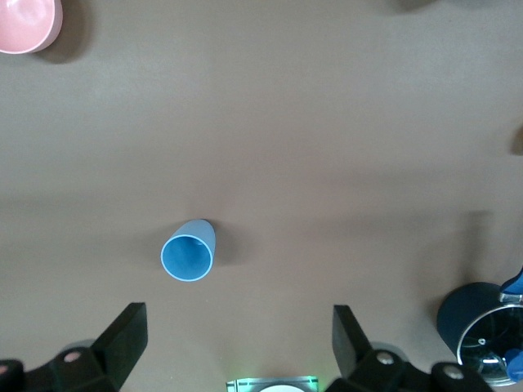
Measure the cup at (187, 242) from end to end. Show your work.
True size ≈ 9.7 cm
Opposite edges: (187, 221), (187, 281)
Size in pixels = 281 - 221 = 60 px
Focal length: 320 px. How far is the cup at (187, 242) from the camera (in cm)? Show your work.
Depth = focal length × true size / size in pixels = 320 × 9.7 / 60 = 51.7 cm
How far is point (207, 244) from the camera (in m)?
0.481
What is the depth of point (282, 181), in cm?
55.5
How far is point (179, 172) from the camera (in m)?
0.550
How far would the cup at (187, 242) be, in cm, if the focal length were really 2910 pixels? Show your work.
Depth = focal length × true size / size in pixels = 2910 × 9.7 / 60 = 470.4 cm
